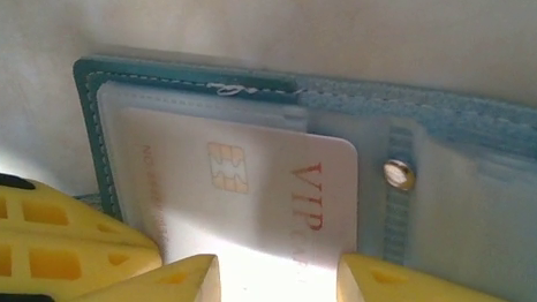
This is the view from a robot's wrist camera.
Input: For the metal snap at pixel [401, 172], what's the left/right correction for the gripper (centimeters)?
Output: right: 2.2
